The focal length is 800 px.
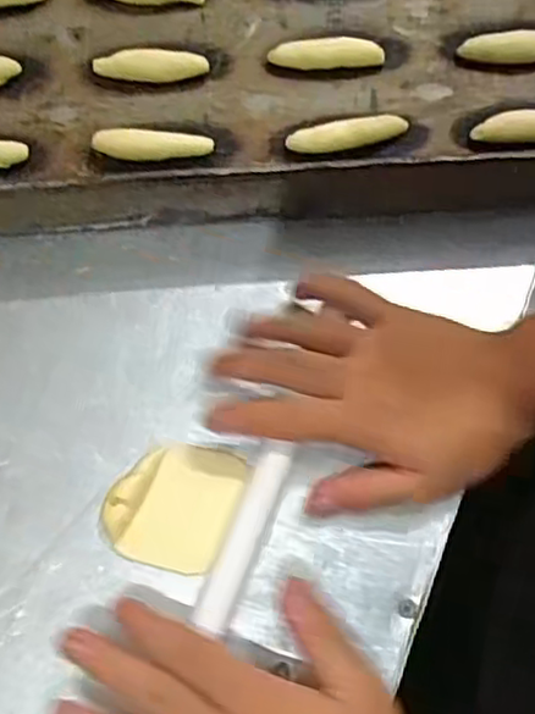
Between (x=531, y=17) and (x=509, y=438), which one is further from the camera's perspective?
(x=531, y=17)

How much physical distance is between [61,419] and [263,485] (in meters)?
0.114

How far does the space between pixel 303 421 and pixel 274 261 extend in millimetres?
109

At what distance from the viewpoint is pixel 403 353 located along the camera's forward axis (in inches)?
15.95

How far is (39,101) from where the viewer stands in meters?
0.484

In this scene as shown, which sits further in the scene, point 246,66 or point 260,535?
point 246,66

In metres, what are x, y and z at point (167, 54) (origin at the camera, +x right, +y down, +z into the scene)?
(-0.060, -0.182, 0.482)

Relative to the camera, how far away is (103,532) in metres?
0.406

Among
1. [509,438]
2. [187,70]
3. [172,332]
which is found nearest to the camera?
[509,438]

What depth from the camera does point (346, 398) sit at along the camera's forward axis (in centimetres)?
40.1

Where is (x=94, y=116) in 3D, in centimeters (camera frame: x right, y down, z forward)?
(-10.5, -14.5, 48.2)

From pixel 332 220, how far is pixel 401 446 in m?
0.147

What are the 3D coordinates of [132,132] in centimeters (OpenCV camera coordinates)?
(-7.9, -13.1, 46.7)

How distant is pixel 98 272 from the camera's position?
0.449m

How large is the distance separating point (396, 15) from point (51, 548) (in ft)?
1.262

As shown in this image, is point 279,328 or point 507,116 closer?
point 279,328

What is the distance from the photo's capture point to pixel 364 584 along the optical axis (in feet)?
1.324

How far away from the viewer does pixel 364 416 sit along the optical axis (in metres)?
0.399

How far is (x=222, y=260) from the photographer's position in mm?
464

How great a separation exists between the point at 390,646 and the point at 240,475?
111mm

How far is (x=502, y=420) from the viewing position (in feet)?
1.271

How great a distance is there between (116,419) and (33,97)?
21.0 cm

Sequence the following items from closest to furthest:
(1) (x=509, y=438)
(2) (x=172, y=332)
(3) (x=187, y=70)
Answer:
(1) (x=509, y=438)
(2) (x=172, y=332)
(3) (x=187, y=70)
